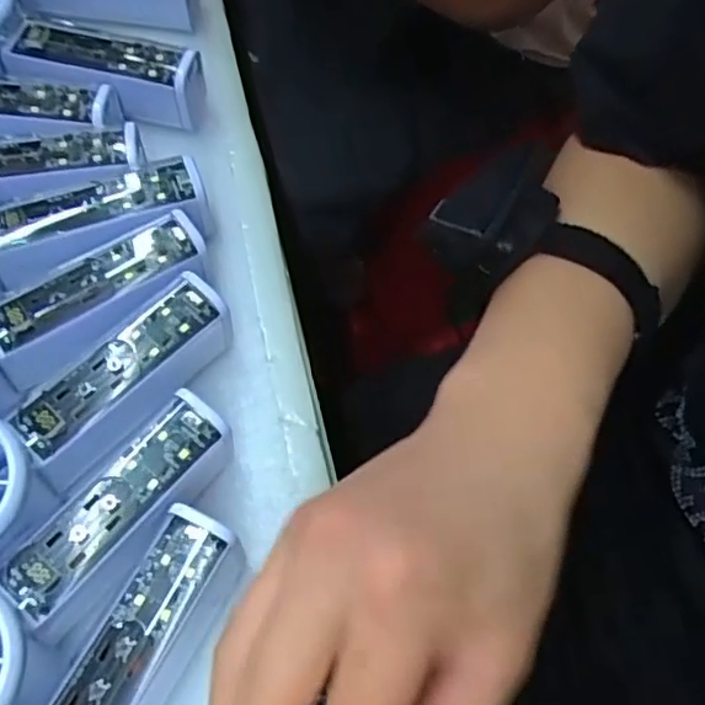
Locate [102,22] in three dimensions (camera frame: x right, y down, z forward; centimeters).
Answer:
(-15.3, -20.2, 44.4)

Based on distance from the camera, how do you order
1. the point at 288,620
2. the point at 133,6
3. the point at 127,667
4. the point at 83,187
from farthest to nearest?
the point at 133,6
the point at 83,187
the point at 127,667
the point at 288,620

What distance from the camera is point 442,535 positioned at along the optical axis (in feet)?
0.686

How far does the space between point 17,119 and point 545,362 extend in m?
0.281

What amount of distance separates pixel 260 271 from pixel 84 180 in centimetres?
9.3

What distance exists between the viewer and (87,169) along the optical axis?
1.140ft

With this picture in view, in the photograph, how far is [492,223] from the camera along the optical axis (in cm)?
30.5

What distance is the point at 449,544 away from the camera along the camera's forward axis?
209 millimetres

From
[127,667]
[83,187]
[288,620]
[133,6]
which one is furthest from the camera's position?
[133,6]

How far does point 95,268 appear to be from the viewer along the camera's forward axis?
321 millimetres

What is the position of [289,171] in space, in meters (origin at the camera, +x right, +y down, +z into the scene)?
(-0.049, -0.140, 0.562)

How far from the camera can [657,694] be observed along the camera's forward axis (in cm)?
41.7

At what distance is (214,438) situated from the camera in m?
0.286

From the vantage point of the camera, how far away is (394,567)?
19.5cm

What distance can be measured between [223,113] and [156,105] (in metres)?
0.044

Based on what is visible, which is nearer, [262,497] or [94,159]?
[262,497]

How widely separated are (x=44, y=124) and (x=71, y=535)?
212 mm

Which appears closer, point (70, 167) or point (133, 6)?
point (70, 167)

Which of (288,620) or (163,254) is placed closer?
(288,620)

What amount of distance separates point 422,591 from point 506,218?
0.561 feet

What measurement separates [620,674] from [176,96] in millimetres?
411

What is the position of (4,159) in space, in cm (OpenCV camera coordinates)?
(-16.8, -9.3, 34.9)

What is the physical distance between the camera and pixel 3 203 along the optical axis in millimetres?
332
